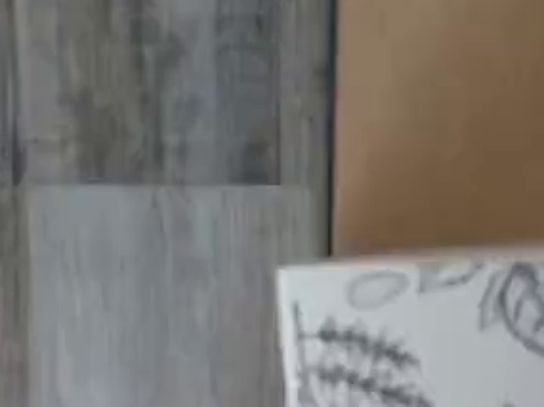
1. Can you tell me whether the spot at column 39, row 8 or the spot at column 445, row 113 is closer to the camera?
The spot at column 445, row 113
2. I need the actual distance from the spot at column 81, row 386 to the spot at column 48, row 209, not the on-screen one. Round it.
Around 2 in
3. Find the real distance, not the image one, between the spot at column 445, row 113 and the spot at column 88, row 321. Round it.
Around 6 in
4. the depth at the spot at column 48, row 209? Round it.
Around 15 in
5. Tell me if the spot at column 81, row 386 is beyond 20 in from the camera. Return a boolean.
False
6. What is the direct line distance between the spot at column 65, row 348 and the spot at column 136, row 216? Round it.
Around 2 in
